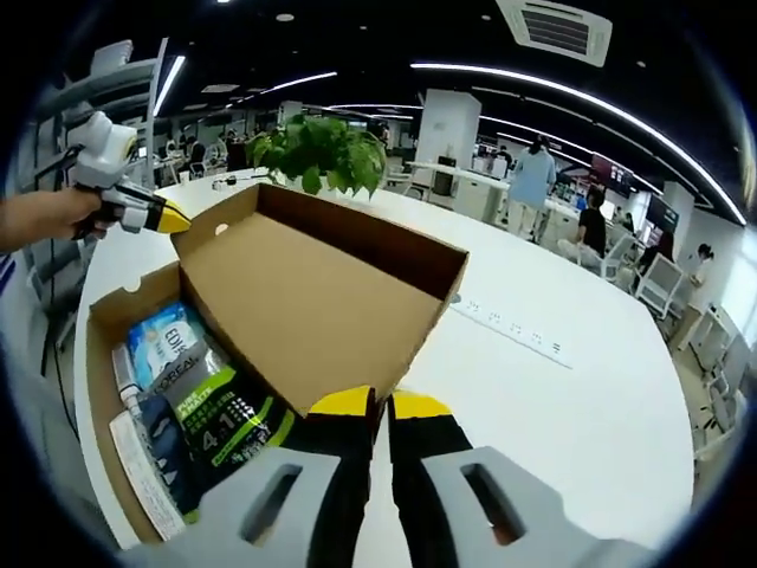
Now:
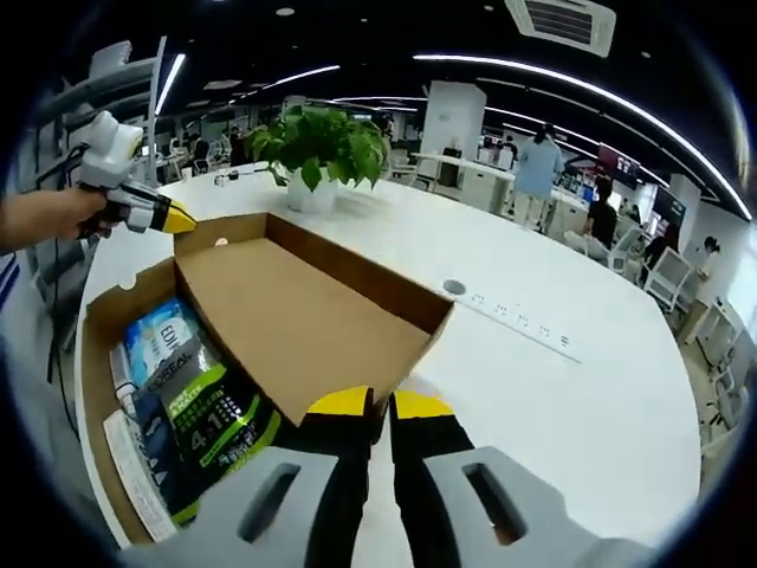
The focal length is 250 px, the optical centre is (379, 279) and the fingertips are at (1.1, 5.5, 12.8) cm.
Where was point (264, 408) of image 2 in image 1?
[277, 407]
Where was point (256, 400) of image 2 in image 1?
[268, 400]
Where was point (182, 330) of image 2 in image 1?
[187, 334]
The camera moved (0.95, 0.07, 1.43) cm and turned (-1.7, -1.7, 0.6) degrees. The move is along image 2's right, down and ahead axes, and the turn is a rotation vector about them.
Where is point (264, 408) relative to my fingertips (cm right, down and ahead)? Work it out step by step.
Match in image 1: (277, 407)
Lens distortion: too large to triangulate
Estimated depth ≈ 13.1 cm
Right of the camera ≈ -7.3 cm
Down from the camera ≈ 8.2 cm
From the fingertips = (right, down, depth) - fingertips = (-7.3, 8.2, 13.1) - (1.1, 5.5, 12.8) = (-8.4, 2.7, 0.3) cm
Between the fingers? no
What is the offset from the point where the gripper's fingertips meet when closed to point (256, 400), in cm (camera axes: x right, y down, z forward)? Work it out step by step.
Match in image 1: (268, 400)
Lens distortion: too large to triangulate
Estimated depth ≈ 13.6 cm
Right of the camera ≈ -8.1 cm
Down from the camera ≈ 8.0 cm
From the fingertips = (right, down, depth) - fingertips = (-8.1, 8.0, 13.6) - (1.1, 5.5, 12.8) = (-9.2, 2.5, 0.8) cm
Between the fingers? no
